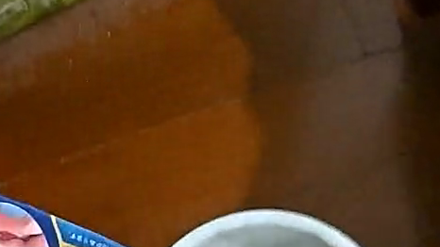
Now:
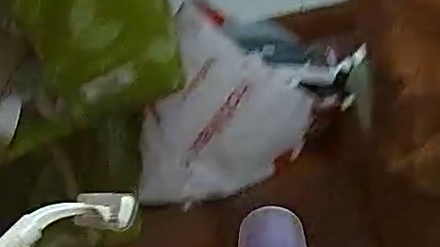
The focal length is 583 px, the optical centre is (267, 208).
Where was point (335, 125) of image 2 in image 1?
out of view
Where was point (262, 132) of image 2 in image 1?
out of view
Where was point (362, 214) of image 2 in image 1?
out of view
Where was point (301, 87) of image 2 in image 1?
out of view
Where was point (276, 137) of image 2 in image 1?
out of view
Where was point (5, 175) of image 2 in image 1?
out of view
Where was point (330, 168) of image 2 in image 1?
out of view
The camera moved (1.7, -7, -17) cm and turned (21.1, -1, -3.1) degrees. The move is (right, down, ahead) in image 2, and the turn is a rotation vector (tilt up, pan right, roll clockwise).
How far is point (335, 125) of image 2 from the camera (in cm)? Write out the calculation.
In image 1: out of view, so can't triangulate
Estimated depth ≈ 102.1 cm
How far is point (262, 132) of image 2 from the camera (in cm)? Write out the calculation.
In image 1: out of view, so can't triangulate
Estimated depth ≈ 89.7 cm
